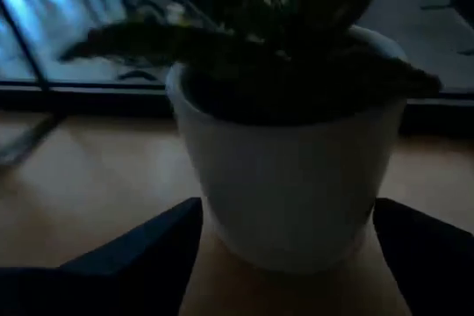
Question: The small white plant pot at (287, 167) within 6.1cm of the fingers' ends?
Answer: Yes

